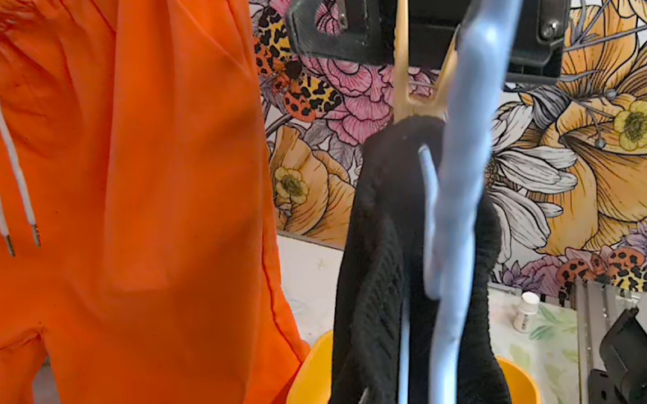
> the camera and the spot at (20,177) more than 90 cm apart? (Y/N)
N
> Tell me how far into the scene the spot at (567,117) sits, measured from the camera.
74.0 cm
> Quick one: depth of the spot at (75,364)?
50.8 cm
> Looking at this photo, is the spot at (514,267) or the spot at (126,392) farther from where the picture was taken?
the spot at (514,267)
